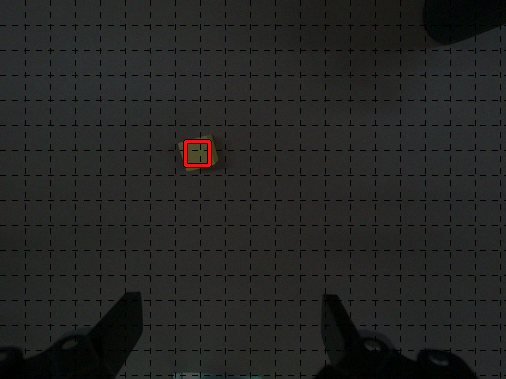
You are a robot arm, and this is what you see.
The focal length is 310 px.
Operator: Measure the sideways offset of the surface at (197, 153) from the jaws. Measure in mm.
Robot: 79 to the left
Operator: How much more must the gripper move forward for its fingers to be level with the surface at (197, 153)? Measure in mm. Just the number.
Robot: 344
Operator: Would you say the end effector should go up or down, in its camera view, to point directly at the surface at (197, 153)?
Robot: up
